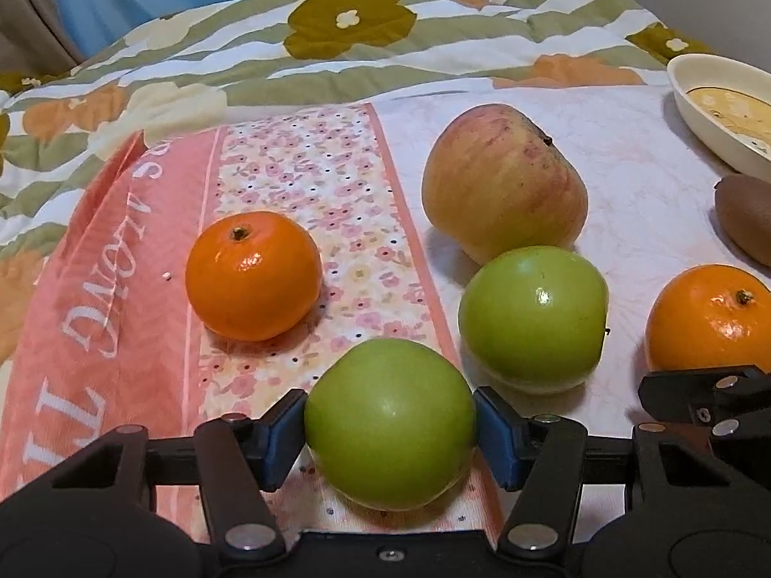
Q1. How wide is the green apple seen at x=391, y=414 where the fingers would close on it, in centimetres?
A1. 4.9 centimetres

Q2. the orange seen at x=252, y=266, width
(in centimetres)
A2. 5.7 centimetres

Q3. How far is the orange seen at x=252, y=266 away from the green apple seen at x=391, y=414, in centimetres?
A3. 8.9 centimetres

